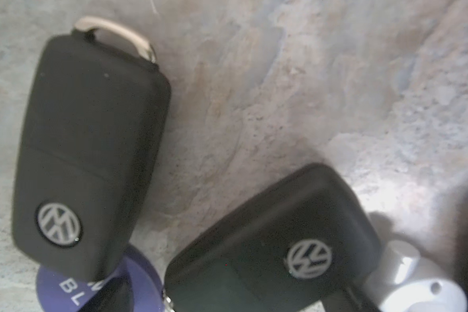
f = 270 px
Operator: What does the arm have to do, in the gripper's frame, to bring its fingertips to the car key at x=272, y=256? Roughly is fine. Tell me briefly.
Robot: 1 centimetre right, 3 centimetres up and 1 centimetre back, relative to the hand.
